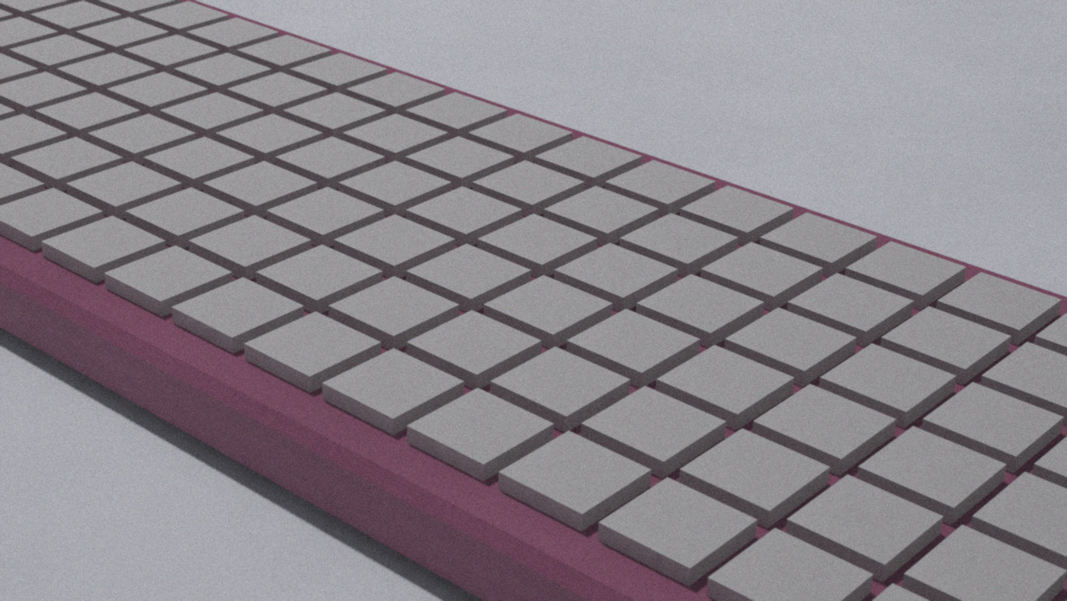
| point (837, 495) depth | 25 cm |
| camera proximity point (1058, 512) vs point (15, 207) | Point (1058, 512) |
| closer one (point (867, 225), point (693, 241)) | Point (693, 241) |
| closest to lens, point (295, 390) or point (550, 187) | Point (295, 390) |
